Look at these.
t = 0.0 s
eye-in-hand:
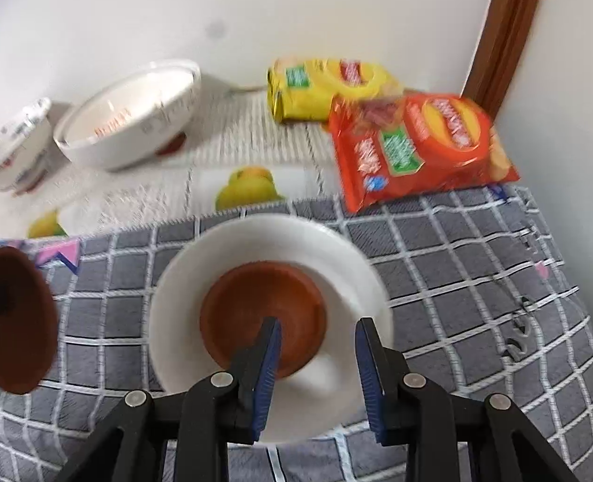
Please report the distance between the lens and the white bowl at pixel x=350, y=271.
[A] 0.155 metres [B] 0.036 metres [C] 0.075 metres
A
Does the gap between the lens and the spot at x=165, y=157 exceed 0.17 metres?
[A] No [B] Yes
B
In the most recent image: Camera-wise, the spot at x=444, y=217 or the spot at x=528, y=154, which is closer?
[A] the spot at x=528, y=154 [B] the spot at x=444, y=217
B
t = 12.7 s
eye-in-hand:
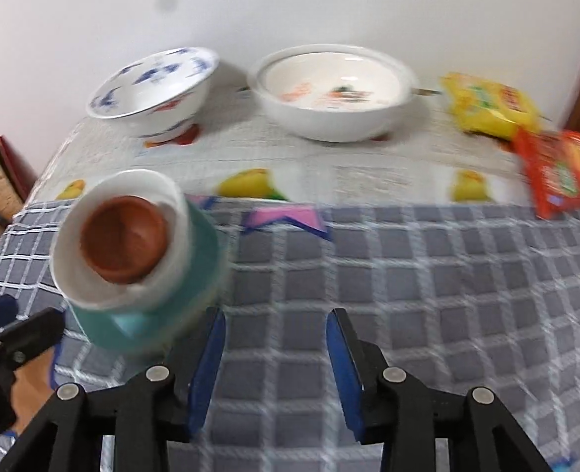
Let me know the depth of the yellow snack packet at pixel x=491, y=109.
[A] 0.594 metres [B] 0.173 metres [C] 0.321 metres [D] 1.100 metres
C
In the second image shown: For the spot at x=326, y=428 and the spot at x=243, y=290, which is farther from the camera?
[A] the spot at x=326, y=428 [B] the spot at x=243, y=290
B
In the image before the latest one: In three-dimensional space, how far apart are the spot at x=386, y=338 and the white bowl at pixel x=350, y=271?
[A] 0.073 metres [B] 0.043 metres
B
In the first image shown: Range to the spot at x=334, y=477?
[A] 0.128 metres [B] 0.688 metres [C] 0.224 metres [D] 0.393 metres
A
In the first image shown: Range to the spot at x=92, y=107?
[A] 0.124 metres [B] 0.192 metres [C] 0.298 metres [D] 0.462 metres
C
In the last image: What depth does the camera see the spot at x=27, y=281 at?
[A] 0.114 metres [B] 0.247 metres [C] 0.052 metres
B
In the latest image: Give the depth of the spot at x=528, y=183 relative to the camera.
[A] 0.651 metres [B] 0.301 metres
B
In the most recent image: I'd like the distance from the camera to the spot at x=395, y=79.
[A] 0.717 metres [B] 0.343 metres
B
